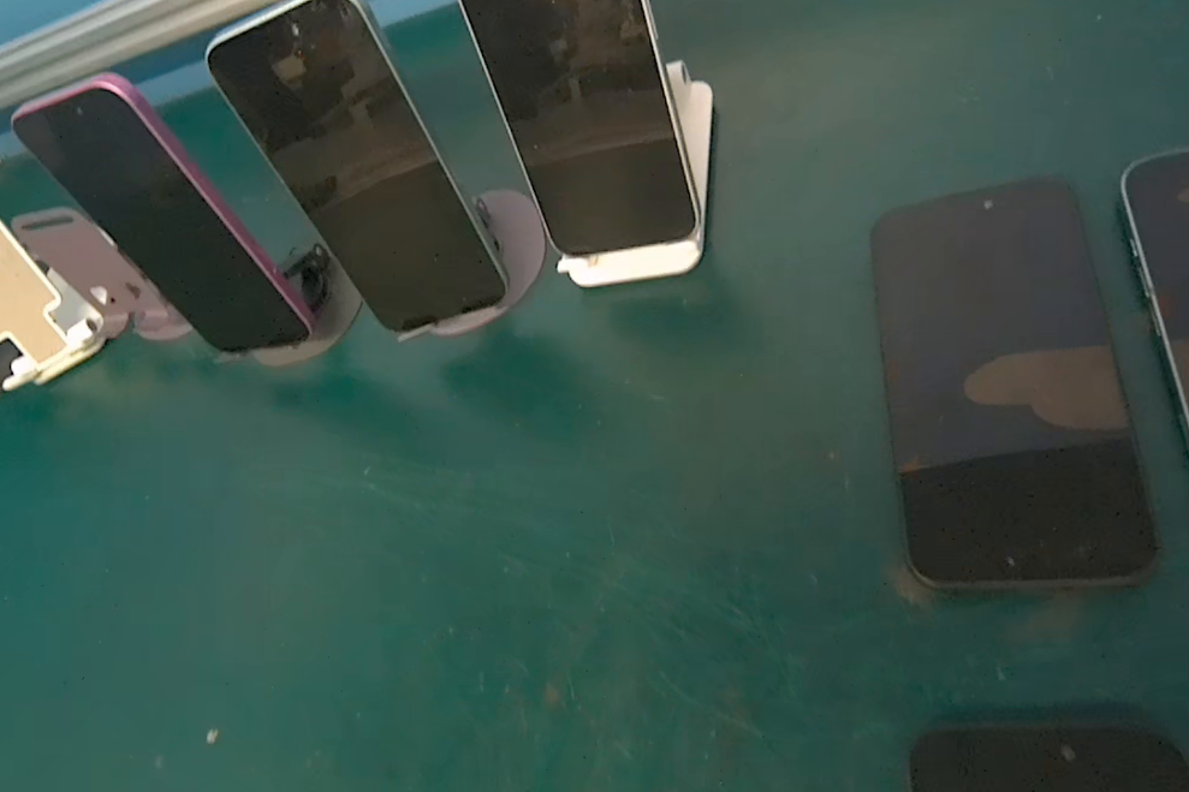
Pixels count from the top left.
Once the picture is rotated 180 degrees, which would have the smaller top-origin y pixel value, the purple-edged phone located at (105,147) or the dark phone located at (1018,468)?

the dark phone

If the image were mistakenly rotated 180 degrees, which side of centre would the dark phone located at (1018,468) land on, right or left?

left

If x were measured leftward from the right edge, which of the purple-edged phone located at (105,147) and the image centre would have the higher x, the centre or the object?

the object

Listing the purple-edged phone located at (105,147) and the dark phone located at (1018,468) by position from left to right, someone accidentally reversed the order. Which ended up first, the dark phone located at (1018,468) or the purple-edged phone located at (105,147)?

the dark phone

